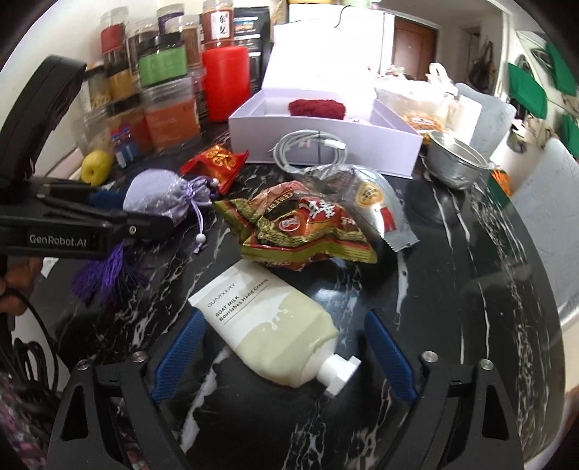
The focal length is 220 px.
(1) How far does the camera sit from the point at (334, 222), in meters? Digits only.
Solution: 0.122
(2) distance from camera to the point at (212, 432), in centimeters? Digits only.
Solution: 8.1
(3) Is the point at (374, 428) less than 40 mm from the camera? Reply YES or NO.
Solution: NO
